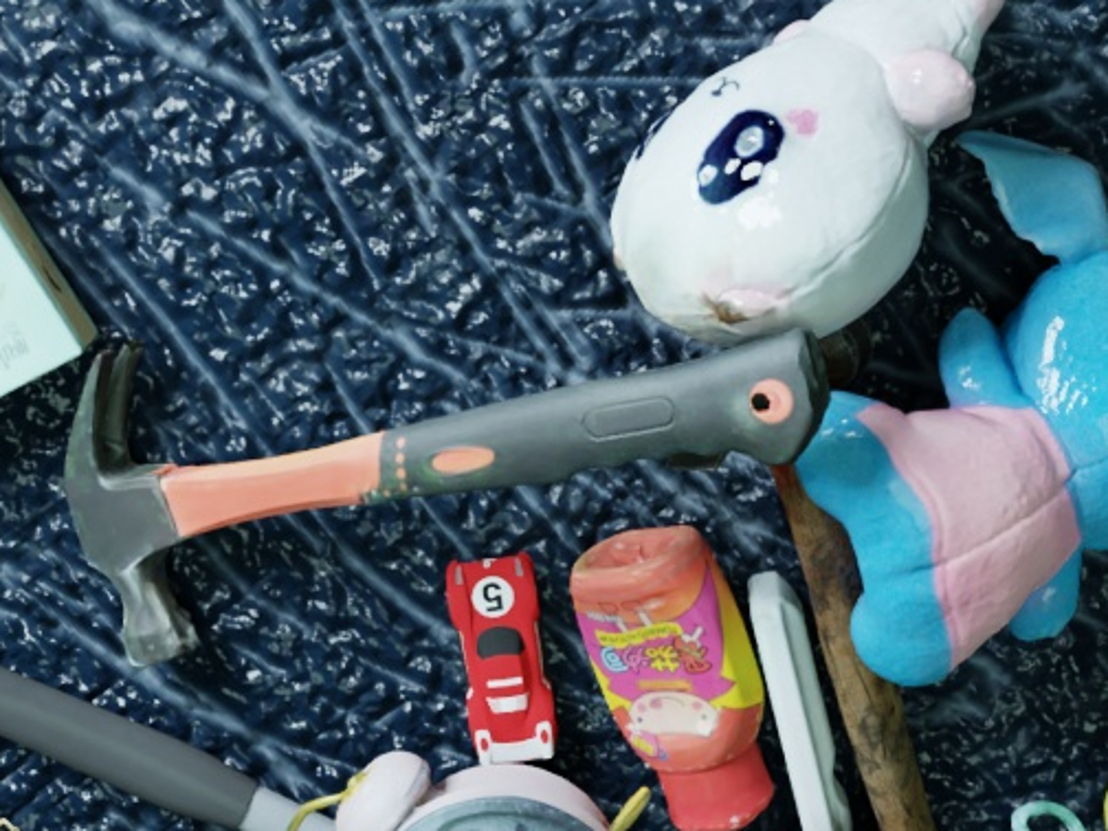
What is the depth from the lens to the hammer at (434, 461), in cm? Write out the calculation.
Edge pixels: (86, 557), (801, 330)
Physical size across the line of sight: about 29.2 cm
Apparent size = sqrt((801 - 86)^2 + (557 - 330)^2) = 750 px
Focal length: about 2020 px
Depth = focal length * physical size / apparent size = 2020 * 29.2 / 750 = 78.6 cm
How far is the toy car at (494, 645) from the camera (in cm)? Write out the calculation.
Edge pixels: (486, 558), (515, 761)
Physical size across the line of sight: about 9.0 cm
Apparent size = sqrt((515 - 486)^2 + (761 - 558)^2) = 205 px
Depth = focal length * physical size / apparent size = 2020 * 9.0 / 205 = 88.7 cm
